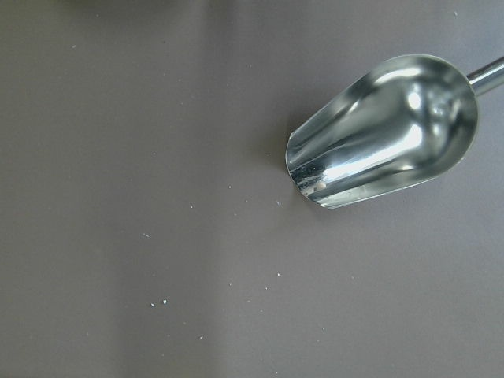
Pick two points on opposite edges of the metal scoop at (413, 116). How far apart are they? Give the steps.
Physical span ≈ 18.3 cm
Edge pixels: (306, 196), (477, 70)
Span in the image = √((477 − 306)² + (196 − 70)²) = 212 px
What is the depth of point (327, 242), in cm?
31.7
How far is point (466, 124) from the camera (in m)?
0.280
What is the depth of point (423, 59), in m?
0.274
